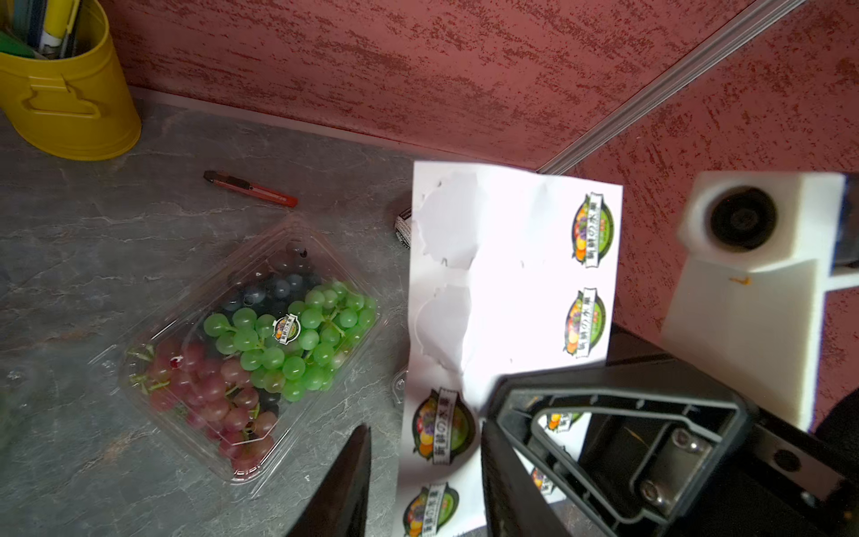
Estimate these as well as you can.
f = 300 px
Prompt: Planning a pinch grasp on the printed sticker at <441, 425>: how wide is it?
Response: approximately 2.0 cm

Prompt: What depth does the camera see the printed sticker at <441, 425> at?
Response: approximately 9.2 cm

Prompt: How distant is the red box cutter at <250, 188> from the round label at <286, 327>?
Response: approximately 20.1 cm

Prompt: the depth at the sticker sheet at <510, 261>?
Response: approximately 8.6 cm

